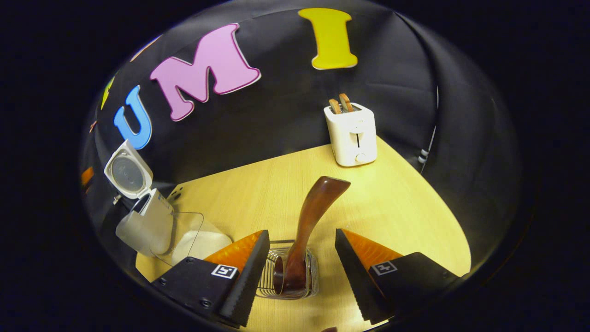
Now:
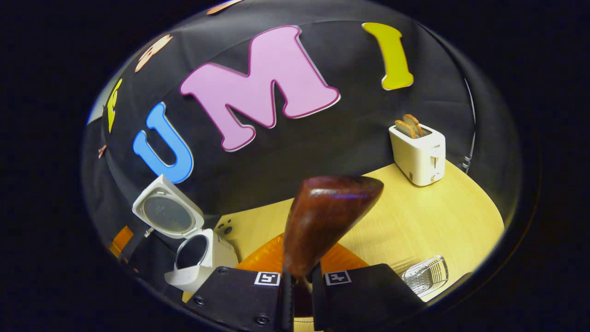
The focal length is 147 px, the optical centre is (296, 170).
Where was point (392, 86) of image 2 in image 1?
[326, 66]
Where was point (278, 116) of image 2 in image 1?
[210, 93]
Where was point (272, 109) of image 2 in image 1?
[206, 88]
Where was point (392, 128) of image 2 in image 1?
[326, 108]
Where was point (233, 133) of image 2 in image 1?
[178, 107]
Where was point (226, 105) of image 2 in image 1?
[175, 86]
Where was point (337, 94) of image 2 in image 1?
[257, 73]
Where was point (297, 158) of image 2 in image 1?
[227, 130]
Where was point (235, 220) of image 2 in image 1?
[185, 187]
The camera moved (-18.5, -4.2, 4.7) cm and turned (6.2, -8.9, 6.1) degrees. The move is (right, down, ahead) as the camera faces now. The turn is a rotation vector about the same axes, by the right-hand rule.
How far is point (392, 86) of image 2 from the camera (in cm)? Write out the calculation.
Match in image 1: (326, 66)
Lens distortion: too large to triangulate
Estimated depth ≈ 30.5 cm
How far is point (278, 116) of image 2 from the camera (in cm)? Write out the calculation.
Match in image 1: (210, 93)
Lens distortion: too large to triangulate
Estimated depth ≈ 35.9 cm
